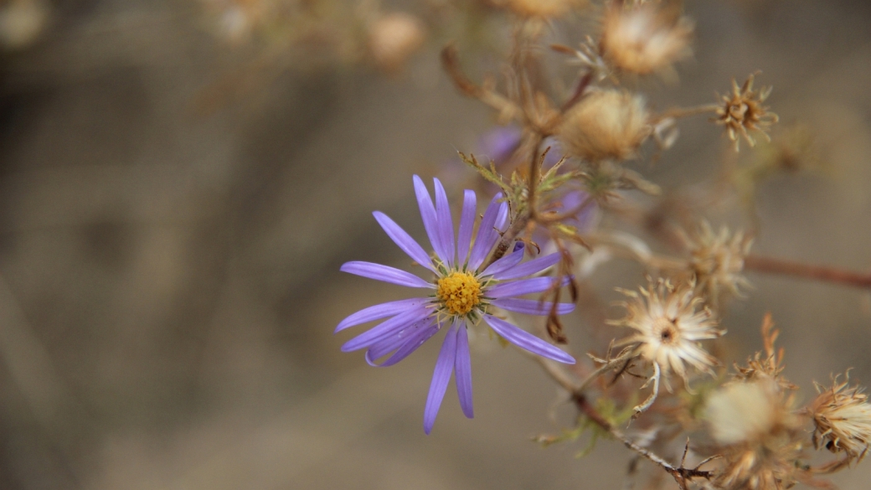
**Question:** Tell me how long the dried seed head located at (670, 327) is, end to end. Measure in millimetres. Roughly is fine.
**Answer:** about 17 mm

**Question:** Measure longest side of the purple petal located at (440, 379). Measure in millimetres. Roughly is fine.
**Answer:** about 17 mm

